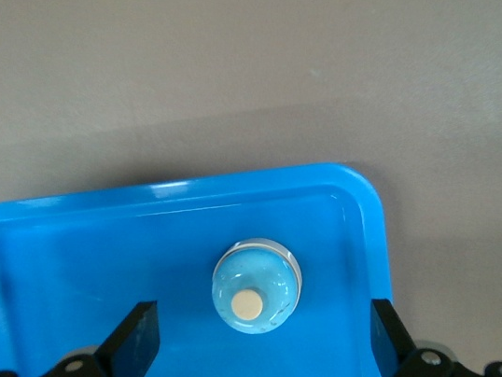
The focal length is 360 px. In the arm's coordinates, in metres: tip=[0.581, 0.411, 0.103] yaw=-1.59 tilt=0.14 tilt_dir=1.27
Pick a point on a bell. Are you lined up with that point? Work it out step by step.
Bell: pixel (256, 286)
Going straight down, the gripper lands at: (289, 246)
Offset right in the image ≈ -0.018 m
Offset up in the image ≈ -0.018 m
Image right, in the arm's axes = (cos(yaw), sin(yaw)) = (cos(-1.59), sin(-1.59)) = (-0.019, -1.000)
Image up, in the arm's axes = (-sin(yaw), cos(yaw)) = (1.000, -0.019)
Move = offset right × image right + offset up × image up = -0.018 × (-0.019, -1.000) + (-0.018) × (1.000, -0.019) = (-0.018, 0.018) m
Goal = tip + move = (0.581, 0.411) + (-0.018, 0.018) = (0.563, 0.429) m
Length of the move = √((-0.018)² + 0.018²) = 0.025 m
Lined up (within 0.02 m)? 0.025 ≥ 0.02, so no
